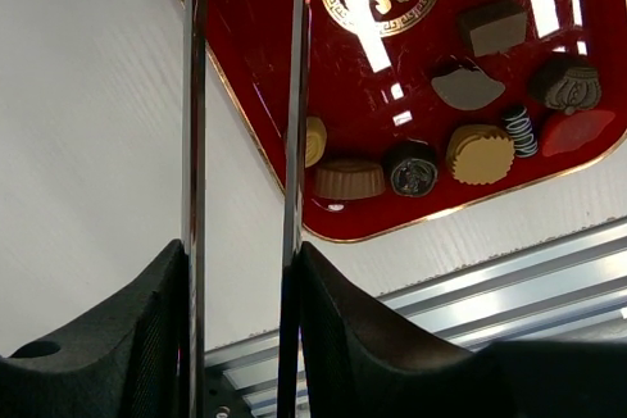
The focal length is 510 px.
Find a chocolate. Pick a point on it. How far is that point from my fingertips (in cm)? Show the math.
Where the fingertips would meet: at (239, 254), depth ≈ 14.9 cm
Chocolate: at (494, 28), depth ≈ 20.7 cm
Ahead = object depth - fingertip depth = 20.7 - 14.9 = 5.8 cm
Right of the fingertips ≈ 10.4 cm
Down from the fingertips ≈ -8.6 cm
Distance = √(ahead² + right² + down²) = √(5.8² + 10.4² + (-8.6)²) = 14.7 cm
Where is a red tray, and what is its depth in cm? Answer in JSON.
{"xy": [581, 17], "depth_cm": 21.9}
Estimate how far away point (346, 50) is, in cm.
23.6
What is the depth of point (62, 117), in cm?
26.8
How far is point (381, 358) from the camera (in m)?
0.066
